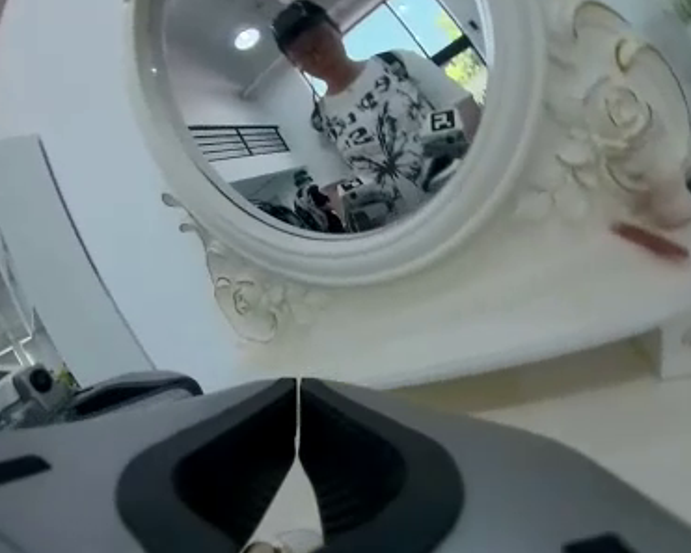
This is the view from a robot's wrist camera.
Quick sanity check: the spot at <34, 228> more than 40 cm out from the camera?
Yes.

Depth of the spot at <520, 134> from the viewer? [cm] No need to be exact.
About 21 cm.

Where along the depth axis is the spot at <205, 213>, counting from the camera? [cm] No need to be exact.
Around 37 cm.

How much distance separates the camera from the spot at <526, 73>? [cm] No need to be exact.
Maybe 19 cm.

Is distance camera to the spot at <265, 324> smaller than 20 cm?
No.

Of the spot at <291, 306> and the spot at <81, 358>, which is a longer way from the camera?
The spot at <81, 358> is further away.

